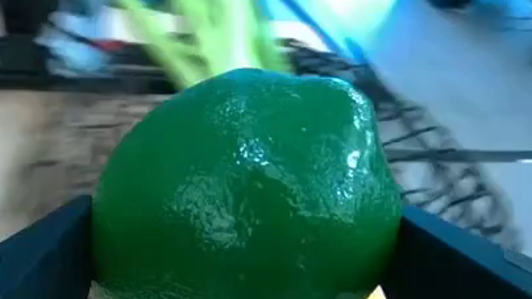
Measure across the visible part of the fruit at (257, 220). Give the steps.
True size ≈ 6.3 cm
Opposite edges: (94, 220), (398, 220)
Size in the image = 398 − 94 = 304 px
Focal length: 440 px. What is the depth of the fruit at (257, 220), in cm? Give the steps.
Depth = focal length × true size ÷ size in the image = 440 × 6.3 ÷ 304 = 9.1 cm
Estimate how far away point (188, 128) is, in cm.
8.5
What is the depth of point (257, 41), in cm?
30.7
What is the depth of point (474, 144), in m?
1.810
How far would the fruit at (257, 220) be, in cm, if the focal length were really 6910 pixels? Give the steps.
Depth = focal length × true size ÷ size in the image = 6910 × 6.3 ÷ 304 = 143.2 cm
